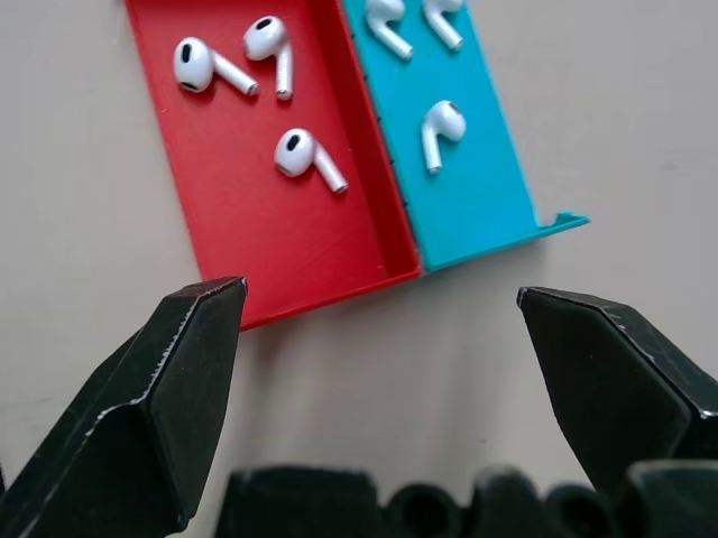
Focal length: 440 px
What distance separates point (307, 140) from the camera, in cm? Looks like 16.5 centimeters.
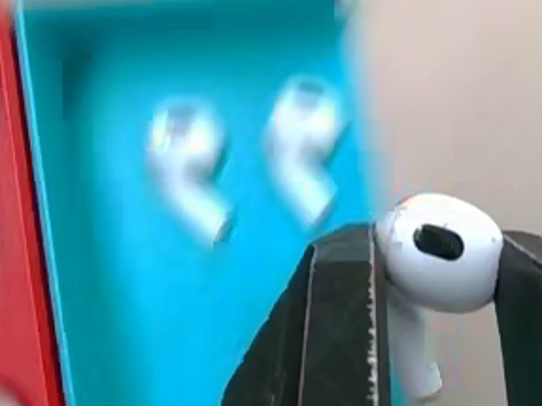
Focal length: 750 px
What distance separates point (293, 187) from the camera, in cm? Looks like 18.7 centimeters.
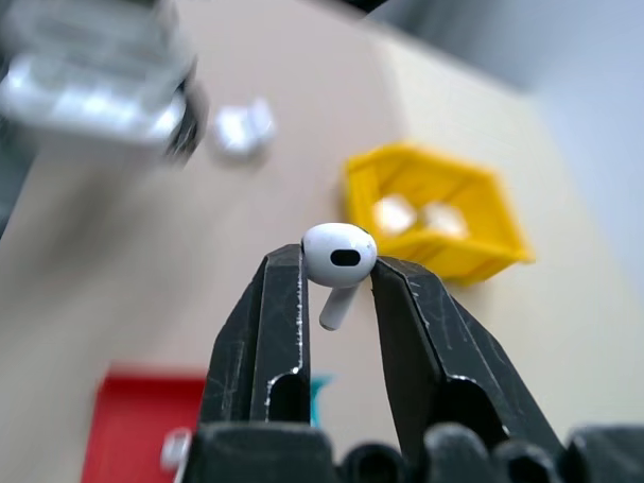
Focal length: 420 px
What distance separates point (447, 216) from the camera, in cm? Looks like 46.1 centimeters.
